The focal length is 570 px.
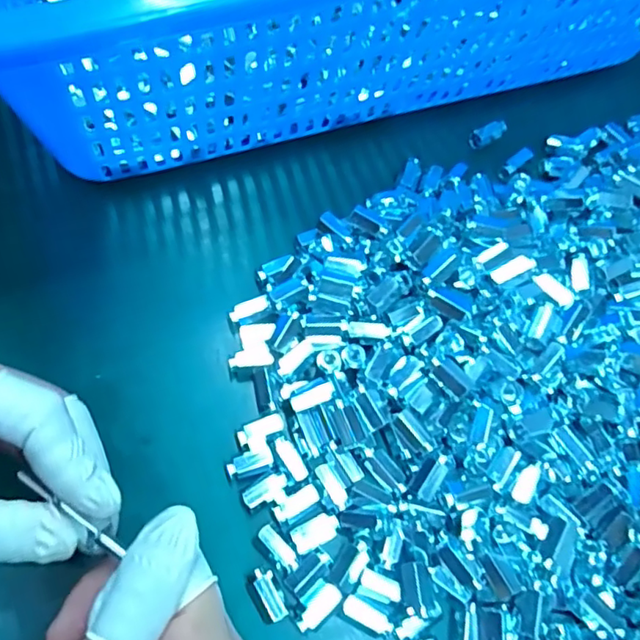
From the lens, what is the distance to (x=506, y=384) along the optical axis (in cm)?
27.2

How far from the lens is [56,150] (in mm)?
280

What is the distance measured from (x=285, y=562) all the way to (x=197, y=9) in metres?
0.22

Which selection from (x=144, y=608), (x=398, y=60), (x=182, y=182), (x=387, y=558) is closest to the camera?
(x=144, y=608)

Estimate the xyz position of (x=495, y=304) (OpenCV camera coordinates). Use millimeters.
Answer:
(85, -8, 284)

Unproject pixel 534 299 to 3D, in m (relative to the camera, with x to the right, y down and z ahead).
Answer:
(0.103, -0.010, 0.281)

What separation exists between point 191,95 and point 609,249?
0.725 ft

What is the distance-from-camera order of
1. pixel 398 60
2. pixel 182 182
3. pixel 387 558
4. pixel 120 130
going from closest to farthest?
pixel 387 558
pixel 120 130
pixel 398 60
pixel 182 182

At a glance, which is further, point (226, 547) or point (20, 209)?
point (20, 209)

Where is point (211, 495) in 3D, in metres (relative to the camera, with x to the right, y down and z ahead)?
(-0.050, 0.081, 0.258)

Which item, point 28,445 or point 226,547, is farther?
point 226,547

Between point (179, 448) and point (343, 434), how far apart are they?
0.08 metres

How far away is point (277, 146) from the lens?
1.105 ft

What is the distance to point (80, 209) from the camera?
1.033ft

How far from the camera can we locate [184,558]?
18.0 centimetres

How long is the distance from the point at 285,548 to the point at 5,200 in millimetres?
246

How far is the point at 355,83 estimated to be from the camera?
304mm

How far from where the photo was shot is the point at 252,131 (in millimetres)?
314

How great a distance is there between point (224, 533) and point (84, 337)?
120 millimetres

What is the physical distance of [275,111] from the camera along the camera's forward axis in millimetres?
304

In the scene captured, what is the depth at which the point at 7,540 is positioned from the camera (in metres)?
0.17

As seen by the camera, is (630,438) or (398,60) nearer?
(630,438)

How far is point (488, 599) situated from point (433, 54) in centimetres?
26.5
